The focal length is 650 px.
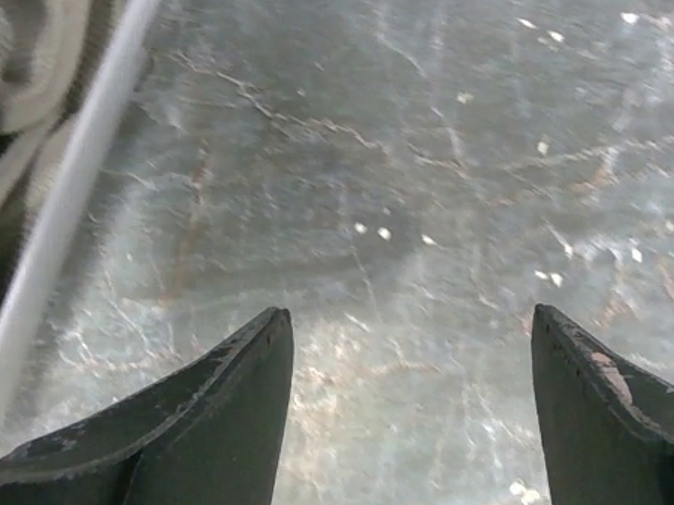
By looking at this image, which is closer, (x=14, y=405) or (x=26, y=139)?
(x=26, y=139)

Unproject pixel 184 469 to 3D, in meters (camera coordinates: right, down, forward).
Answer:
(-0.018, 0.027, 0.082)

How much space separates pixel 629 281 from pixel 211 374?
15.8 centimetres

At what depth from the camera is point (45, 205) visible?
139mm

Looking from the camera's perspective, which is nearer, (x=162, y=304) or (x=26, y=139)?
(x=26, y=139)

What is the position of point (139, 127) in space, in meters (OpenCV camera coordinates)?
(-0.048, -0.031, 0.166)

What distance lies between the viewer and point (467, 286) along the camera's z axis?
0.642 feet

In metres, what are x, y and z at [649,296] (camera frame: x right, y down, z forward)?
(0.108, 0.015, 0.212)

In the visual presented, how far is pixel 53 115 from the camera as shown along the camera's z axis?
144mm

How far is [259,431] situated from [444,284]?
9.1cm

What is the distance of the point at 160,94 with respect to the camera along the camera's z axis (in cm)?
16.5

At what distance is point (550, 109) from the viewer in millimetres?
188

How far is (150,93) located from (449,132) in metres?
0.080

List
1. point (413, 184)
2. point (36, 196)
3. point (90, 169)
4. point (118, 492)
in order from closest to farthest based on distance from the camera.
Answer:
point (118, 492) → point (36, 196) → point (90, 169) → point (413, 184)

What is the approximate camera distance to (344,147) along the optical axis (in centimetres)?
17.8

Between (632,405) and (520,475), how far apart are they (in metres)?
0.146

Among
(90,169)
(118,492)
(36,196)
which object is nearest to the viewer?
(118,492)

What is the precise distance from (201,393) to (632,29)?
169mm

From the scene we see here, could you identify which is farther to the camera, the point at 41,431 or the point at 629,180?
the point at 629,180

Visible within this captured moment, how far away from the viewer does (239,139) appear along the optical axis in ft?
0.563

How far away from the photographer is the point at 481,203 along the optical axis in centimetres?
19.0

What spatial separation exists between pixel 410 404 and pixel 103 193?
0.349 feet

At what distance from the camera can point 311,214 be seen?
0.591ft
